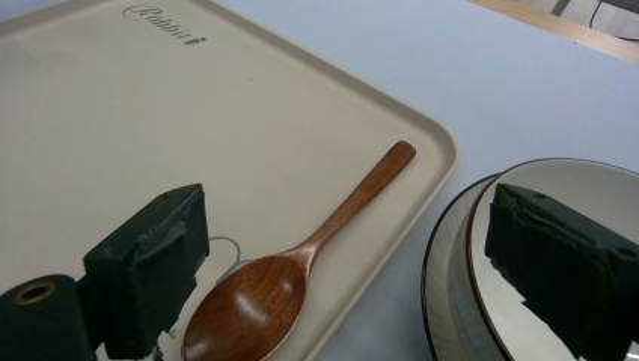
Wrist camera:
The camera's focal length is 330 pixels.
Can you tell if pixel 635,197 is more than 20 centimeters away from the camera?

No.

Can you tell if pixel 160,122 is more than 50 centimeters away from the camera?

No.

Can you tell if pixel 431,91 is more than 60 centimeters away from the camera?

No.

